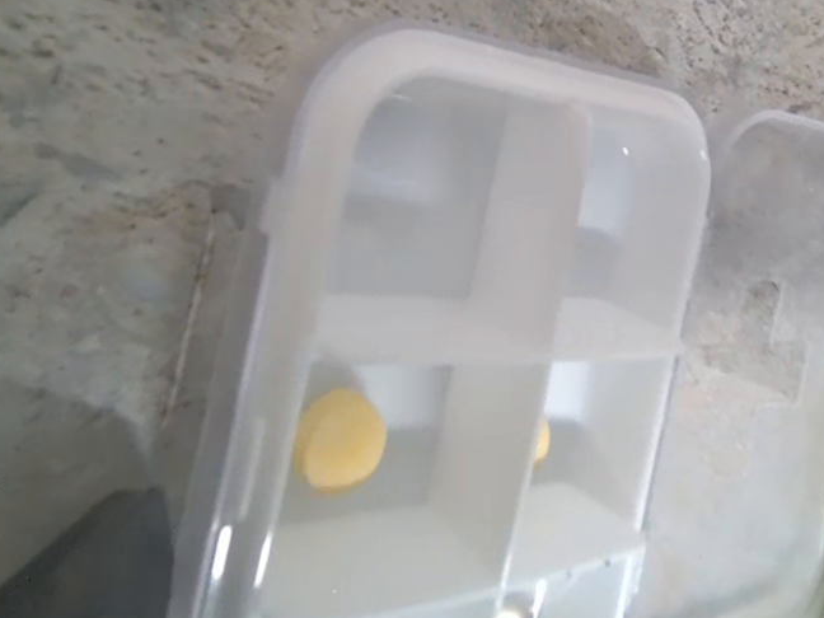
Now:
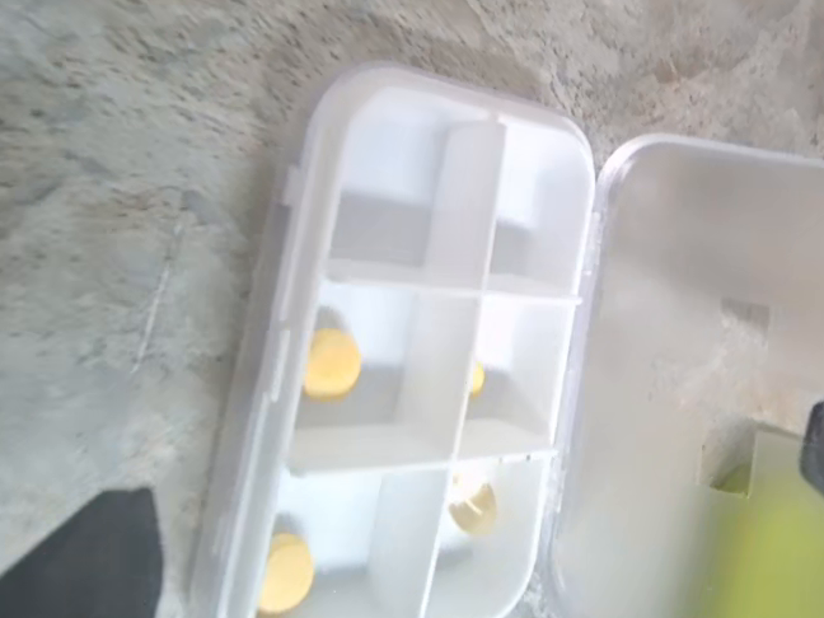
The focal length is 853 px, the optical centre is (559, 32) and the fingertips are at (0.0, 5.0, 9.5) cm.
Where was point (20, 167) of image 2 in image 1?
out of view
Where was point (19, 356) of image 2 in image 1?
[2, 427]
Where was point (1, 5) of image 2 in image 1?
out of view
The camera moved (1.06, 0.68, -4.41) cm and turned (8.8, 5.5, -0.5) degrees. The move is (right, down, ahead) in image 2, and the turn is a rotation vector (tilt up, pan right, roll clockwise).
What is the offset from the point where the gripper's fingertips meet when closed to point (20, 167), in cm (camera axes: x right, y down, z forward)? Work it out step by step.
Same point in image 1: out of view, so can't triangulate
Depth by eye ≈ 11.6 cm
Right of the camera = (x - centre x) × depth / focal length = (20 - 559) × 11.6 / 853 = -7.3 cm
Down from the camera = (y - centre y) × depth / focal length = (167 - 32) × 11.6 / 853 = 1.8 cm
Offset = (right, down, depth) - fingertips = (-7.3, 1.8, 11.6) - (0.0, 5.0, 9.5) = (-7.3, -3.2, 2.1) cm
Is that point where the fingertips would close? no
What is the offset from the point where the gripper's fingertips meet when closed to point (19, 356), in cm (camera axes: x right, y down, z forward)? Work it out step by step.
Same point in image 1: (2, 427)
Lens distortion: small
Corrected for the turn = (2, 427) rotated by (-8.8, -5.5, 0.5) degrees = (-190, 633)
Disparity in y = 633 - 356 = 277 px
Pixels from centre = 633 - 32 = 601 px
Depth = (focal length × move down - pixels from centre × move ahead) / disparity = (853 × 0.68 - 601 × (-4.41)) / 277 = (580.04 - (-2650.41)) / 277 = 3230.45 / 277 = 11.7 cm
Right of the camera ≈ -7.4 cm
Down from the camera ≈ 4.1 cm
Offset = (right, down, depth) - fingertips = (-7.4, 4.1, 11.7) - (0.0, 5.0, 9.5) = (-7.4, -0.9, 2.2) cm
Is that point where the fingertips would close? no
